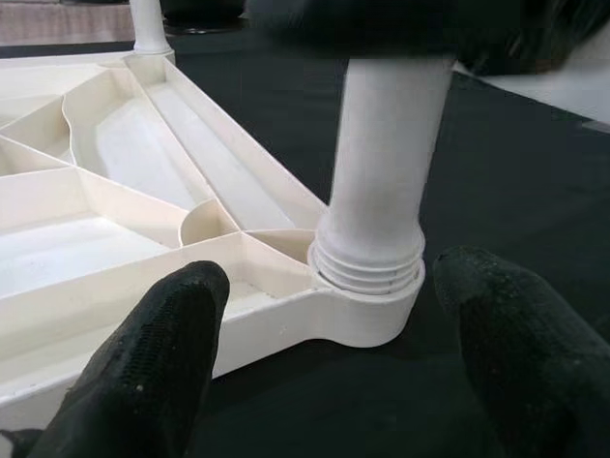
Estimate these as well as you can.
(1) Camera distance of the corner socket at pixel x=365, y=308?
Solution: 14.9 cm
(2) I'd like to know the distance between the corner socket at pixel x=365, y=308 and the spot at pixel x=201, y=341.
Solution: 8.3 cm
(3) What's the depth to the spot at pixel x=449, y=306?
Solution: 9.0 cm
(4) Estimate the distance between the camera and the spot at pixel x=405, y=336.
Solution: 18.1 cm
(5) Range to the spot at pixel x=363, y=173?
Solution: 13.4 cm
